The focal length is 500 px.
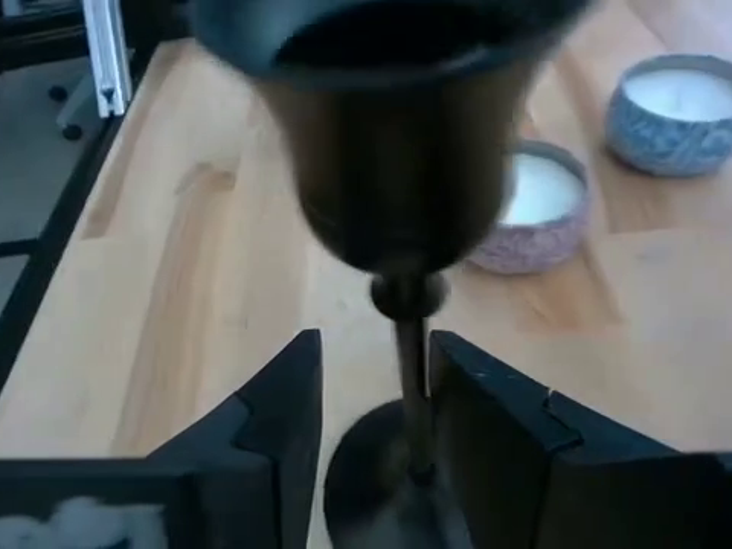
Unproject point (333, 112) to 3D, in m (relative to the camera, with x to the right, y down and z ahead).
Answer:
(-0.003, -0.013, 0.041)

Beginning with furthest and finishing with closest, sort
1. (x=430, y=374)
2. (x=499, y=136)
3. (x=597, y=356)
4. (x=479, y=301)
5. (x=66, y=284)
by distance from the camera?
(x=66, y=284) > (x=479, y=301) > (x=597, y=356) > (x=430, y=374) > (x=499, y=136)

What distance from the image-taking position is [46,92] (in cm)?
224.6

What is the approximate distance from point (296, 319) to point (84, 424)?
0.100 meters

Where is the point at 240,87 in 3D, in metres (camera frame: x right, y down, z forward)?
(-0.094, -0.140, 0.364)

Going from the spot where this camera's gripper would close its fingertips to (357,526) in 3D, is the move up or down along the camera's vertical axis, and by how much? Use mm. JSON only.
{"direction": "down", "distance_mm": 63}

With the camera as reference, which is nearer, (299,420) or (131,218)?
(299,420)

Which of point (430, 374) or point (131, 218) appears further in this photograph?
point (131, 218)

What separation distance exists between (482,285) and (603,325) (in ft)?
0.166

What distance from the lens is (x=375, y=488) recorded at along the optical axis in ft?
0.534

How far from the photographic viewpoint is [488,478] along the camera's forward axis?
78mm

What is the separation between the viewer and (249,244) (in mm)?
259

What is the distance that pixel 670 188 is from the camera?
0.249m

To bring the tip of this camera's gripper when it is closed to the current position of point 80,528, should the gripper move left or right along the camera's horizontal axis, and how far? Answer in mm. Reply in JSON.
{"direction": "left", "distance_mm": 24}

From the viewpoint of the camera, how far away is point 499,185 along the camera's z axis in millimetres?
54

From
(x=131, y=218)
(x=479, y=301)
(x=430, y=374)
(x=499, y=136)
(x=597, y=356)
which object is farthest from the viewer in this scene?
(x=131, y=218)

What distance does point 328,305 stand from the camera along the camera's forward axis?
0.228 meters

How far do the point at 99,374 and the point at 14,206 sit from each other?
1.890m

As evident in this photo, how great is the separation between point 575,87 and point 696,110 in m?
0.090

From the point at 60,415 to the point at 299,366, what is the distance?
0.179 m

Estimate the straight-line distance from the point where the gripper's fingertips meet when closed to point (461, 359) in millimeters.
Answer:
23

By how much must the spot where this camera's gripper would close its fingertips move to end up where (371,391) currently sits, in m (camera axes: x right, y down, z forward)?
(-0.003, 0.029, 0.090)

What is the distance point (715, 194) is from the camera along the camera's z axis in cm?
24.3

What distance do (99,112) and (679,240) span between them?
0.383 metres

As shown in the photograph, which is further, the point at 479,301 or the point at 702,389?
the point at 479,301

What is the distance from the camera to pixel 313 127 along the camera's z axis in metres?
0.043

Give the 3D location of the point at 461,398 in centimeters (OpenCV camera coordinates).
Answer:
(1.7, 2.2, 8.8)
